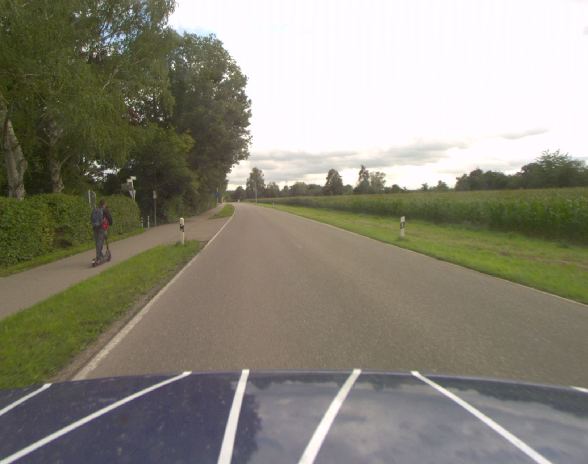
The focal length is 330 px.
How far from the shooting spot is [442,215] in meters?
21.9

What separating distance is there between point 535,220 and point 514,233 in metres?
0.99

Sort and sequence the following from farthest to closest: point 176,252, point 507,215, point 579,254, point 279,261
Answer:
point 507,215 → point 579,254 → point 176,252 → point 279,261

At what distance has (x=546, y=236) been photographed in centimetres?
1516

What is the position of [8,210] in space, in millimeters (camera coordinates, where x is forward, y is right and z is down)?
(9209, -9091, -661)

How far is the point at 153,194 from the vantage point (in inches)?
1093

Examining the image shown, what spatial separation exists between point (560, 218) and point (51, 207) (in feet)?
65.4

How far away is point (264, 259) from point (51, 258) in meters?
8.38

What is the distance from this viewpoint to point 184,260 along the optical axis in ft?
29.7

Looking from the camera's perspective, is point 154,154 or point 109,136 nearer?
point 109,136

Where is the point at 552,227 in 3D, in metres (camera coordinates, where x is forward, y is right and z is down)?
(14.66, 9.92, -0.28)

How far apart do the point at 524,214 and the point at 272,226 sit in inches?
462

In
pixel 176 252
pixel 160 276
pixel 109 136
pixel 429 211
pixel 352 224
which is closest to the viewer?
pixel 160 276

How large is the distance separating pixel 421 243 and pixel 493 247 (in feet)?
7.13

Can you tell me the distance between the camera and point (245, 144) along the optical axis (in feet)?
121

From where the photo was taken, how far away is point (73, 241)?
41.4 ft

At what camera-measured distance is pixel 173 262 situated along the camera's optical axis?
29.0 feet

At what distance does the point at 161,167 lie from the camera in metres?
24.9

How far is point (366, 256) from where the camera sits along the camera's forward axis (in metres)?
9.77

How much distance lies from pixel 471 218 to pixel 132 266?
17.4 metres

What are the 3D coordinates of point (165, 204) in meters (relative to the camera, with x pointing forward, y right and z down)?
(27.10, -11.28, -2.34)

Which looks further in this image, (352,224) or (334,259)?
(352,224)

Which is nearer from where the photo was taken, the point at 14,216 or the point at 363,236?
the point at 14,216
